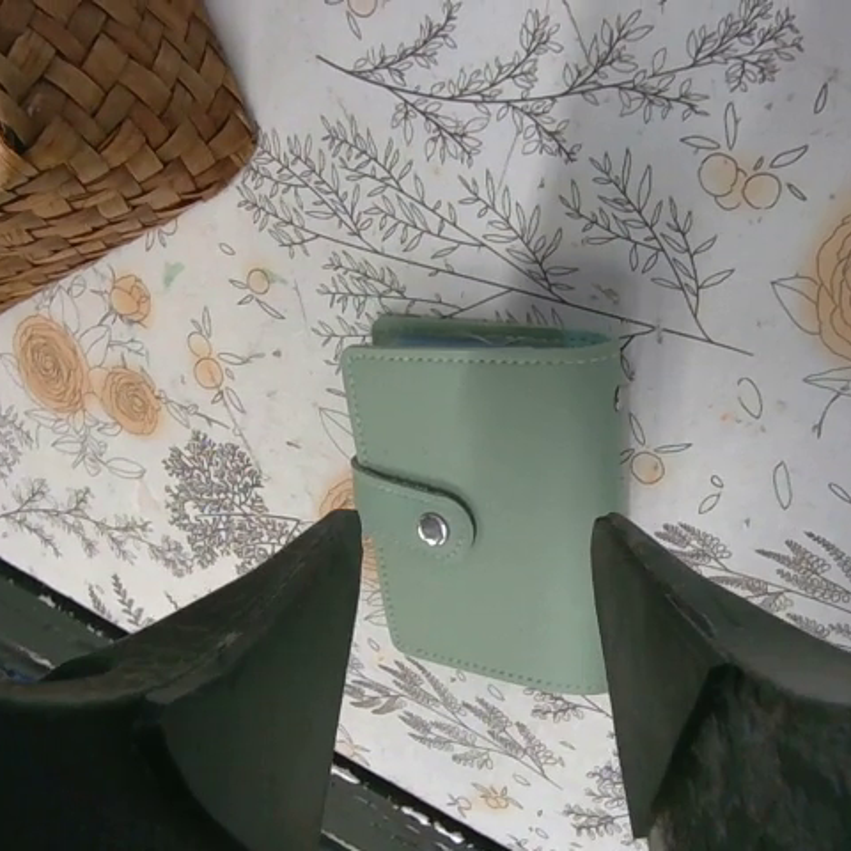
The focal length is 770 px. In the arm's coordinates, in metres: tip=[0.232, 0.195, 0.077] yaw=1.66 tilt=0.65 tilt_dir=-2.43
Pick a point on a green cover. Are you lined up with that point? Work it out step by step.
Green cover: pixel (484, 399)
Where the gripper would land if lowered vertically: (569, 432)
Offset right in the image ≈ -0.022 m
Offset up in the image ≈ 0.007 m
Image right, in the arm's axes = (cos(yaw), sin(yaw)) = (cos(1.66), sin(1.66)) = (-0.089, 0.996)
Image up, in the arm's axes = (-sin(yaw), cos(yaw)) = (-0.996, -0.089)
Move = offset right × image right + offset up × image up = -0.022 × (-0.089, 0.996) + 0.007 × (-0.996, -0.089) = (-0.005, -0.023) m
New position = tip + move = (0.232, 0.195) + (-0.005, -0.023) = (0.227, 0.172) m
Length of the move = √((-0.005)² + (-0.023)²) = 0.024 m
Lined up (within 0.02 m)? 0.024 ≥ 0.02, so no
